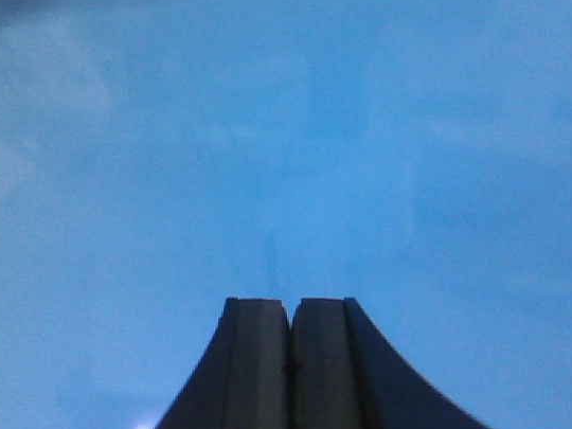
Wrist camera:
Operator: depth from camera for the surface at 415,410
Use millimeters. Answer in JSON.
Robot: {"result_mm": 75}
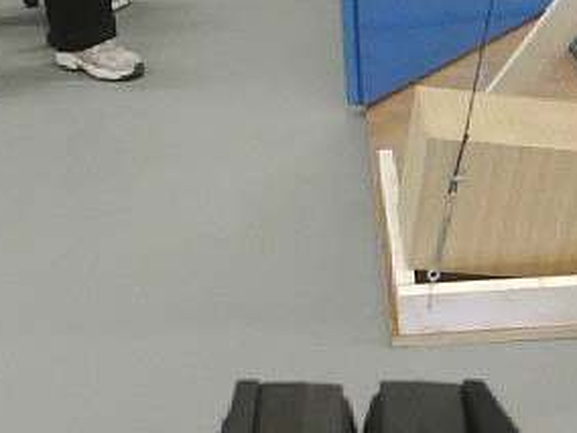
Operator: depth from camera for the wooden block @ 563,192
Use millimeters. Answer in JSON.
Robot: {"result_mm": 1558}
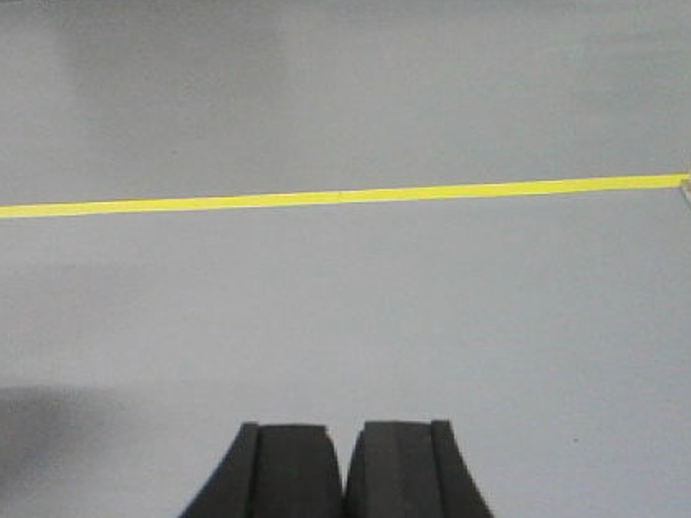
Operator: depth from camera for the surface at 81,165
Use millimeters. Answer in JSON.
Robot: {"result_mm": 2104}
